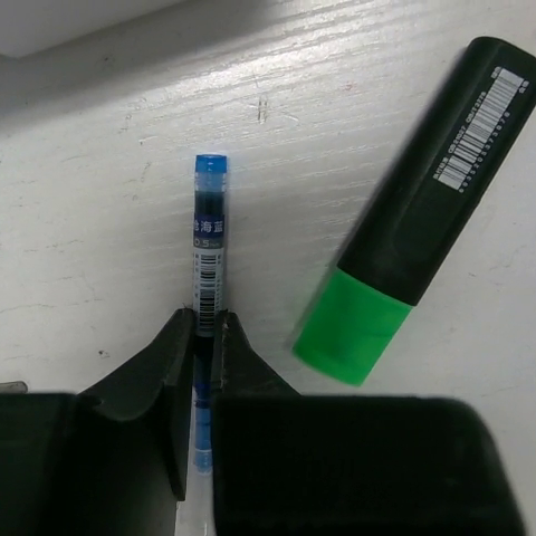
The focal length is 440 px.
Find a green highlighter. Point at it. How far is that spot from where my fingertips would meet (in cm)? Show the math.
Where the fingertips would meet: at (206, 321), depth ≈ 14.9 cm
Green highlighter: at (418, 212), depth ≈ 12.3 cm
Ahead = object depth − fingertip depth = 12.3 − 14.9 = -2.6 cm
Right of the fingertips ≈ 6.0 cm
Down from the fingertips ≈ -3.3 cm
Straight-line distance = √(ahead² + right² + down²) = √((-2.6)² + 6.0² + (-3.3)²) = 7.3 cm
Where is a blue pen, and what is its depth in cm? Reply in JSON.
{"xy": [210, 183], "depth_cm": 12.9}
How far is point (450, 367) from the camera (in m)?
0.15
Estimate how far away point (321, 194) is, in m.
0.14
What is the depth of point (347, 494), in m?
0.03
